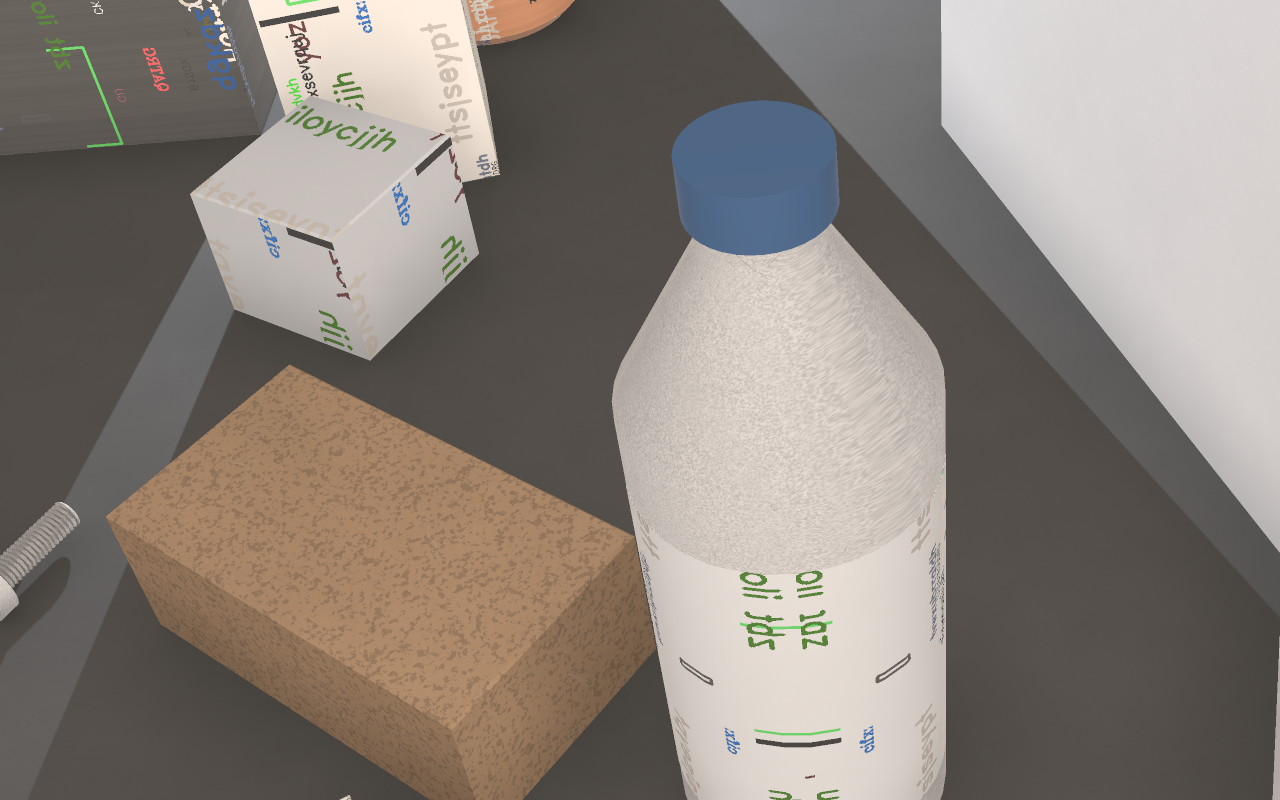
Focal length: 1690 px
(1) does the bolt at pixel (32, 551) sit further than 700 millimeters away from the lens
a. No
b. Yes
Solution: a. No
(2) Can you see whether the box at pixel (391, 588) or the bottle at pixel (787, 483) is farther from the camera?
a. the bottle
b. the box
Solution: b. the box
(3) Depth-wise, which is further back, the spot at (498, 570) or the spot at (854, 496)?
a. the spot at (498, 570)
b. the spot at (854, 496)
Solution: a. the spot at (498, 570)
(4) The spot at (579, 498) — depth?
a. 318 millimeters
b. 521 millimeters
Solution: b. 521 millimeters
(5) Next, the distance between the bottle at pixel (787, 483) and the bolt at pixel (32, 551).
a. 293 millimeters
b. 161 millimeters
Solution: a. 293 millimeters
